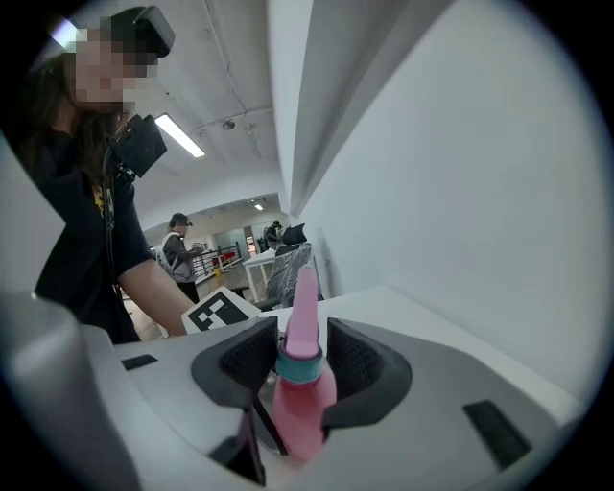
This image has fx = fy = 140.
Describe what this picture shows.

A gripper with black jaws is around a pink object with a teal band, while a person in a dark shirt wearing a headset stands on the left and other people are in the room behind.

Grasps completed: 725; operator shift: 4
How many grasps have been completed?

725 grasps have been completed.

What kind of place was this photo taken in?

It was taken indoors, in a large room with white walls and ceiling lights.

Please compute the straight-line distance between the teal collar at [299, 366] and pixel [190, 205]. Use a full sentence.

The actual distance between the teal collar at [299, 366] and pixel [190, 205] is close to 4.44 m.

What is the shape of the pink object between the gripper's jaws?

It has a rounded lower body and a long, narrow top that tapers upward.

